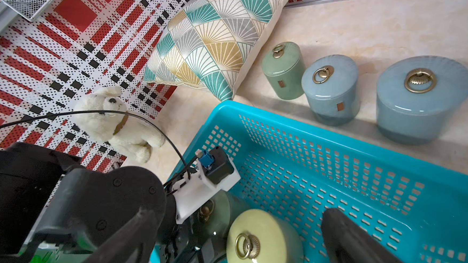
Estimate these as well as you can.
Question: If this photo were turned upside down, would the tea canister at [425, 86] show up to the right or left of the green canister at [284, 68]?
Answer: Left.

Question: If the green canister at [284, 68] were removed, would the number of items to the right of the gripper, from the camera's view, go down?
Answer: Yes.

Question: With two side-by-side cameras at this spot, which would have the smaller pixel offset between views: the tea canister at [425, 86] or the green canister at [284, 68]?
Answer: The green canister.

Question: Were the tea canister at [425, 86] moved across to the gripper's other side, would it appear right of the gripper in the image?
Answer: No.

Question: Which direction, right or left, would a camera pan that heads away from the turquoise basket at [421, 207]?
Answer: Left.

